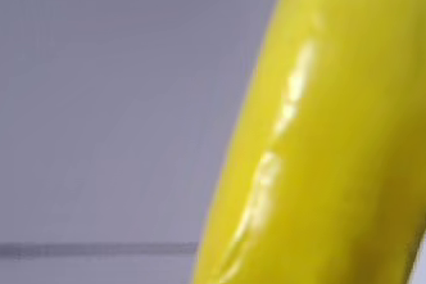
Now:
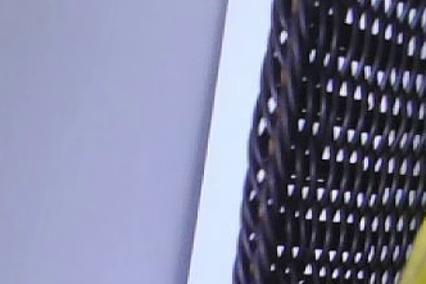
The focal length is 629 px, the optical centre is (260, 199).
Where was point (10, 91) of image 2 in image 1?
out of view
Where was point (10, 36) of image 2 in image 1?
out of view
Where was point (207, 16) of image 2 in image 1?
out of view
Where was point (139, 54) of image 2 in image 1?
out of view
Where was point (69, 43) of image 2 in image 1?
out of view
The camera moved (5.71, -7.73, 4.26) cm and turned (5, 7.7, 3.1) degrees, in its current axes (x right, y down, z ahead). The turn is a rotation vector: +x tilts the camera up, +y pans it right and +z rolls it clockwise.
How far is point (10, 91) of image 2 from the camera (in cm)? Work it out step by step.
In image 1: out of view, so can't triangulate
Depth by eye: about 29.2 cm
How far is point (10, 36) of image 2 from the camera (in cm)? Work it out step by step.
In image 1: out of view, so can't triangulate
Depth by eye: about 28.8 cm
